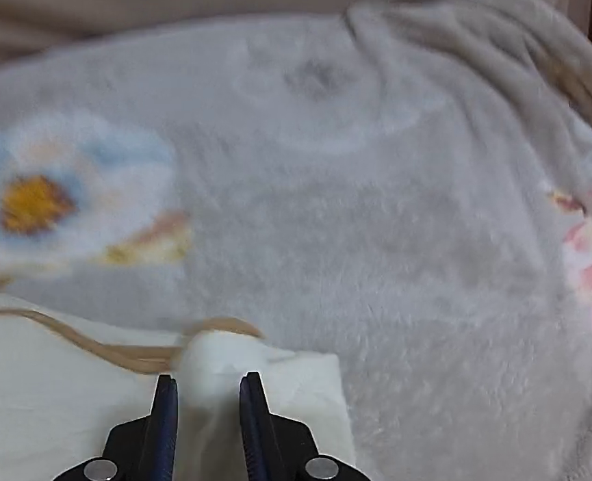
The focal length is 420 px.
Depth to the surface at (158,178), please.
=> Approx. 0.276 m
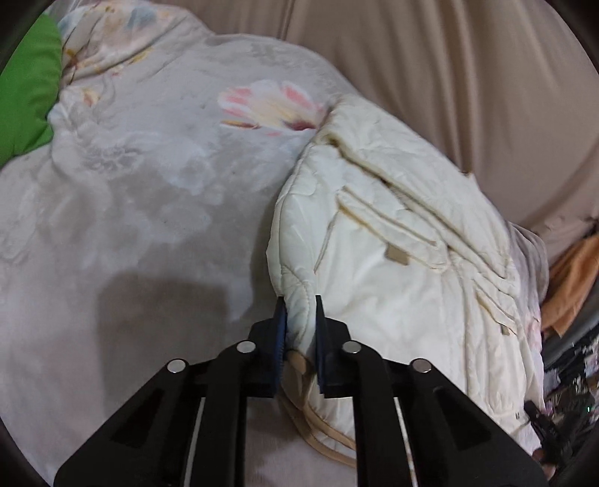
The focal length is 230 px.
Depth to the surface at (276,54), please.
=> Approx. 0.382 m
